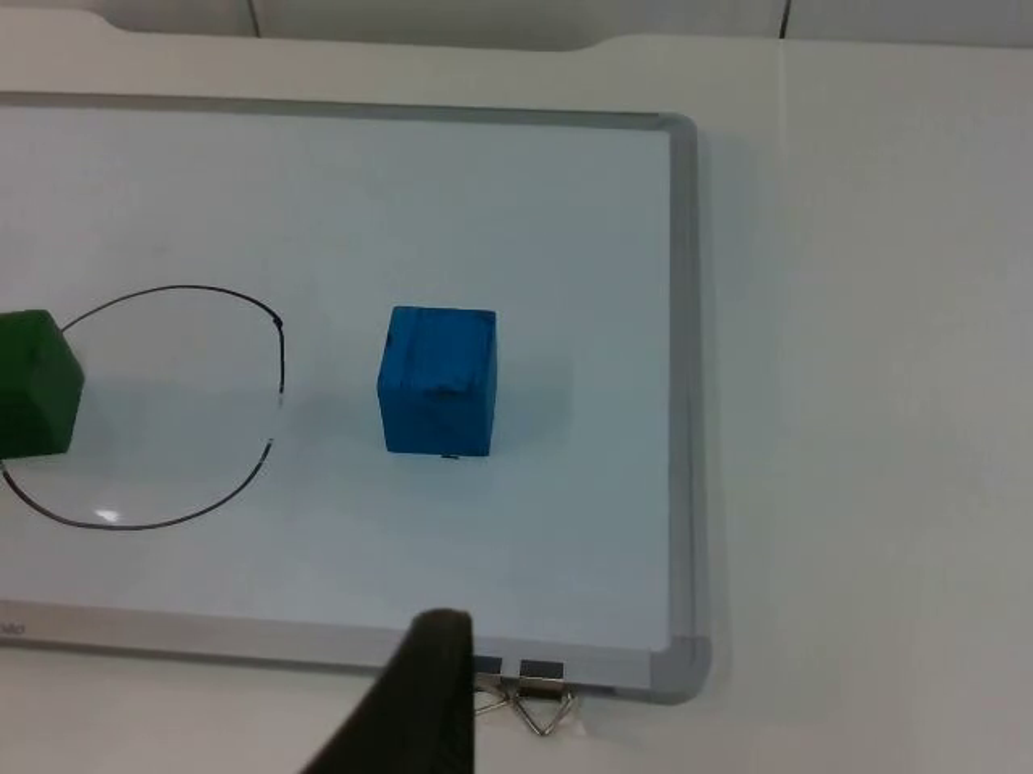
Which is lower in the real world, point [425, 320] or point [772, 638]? point [772, 638]
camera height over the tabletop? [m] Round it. 0.37 m
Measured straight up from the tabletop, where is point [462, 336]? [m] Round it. 0.06 m
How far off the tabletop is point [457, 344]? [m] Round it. 0.06 m
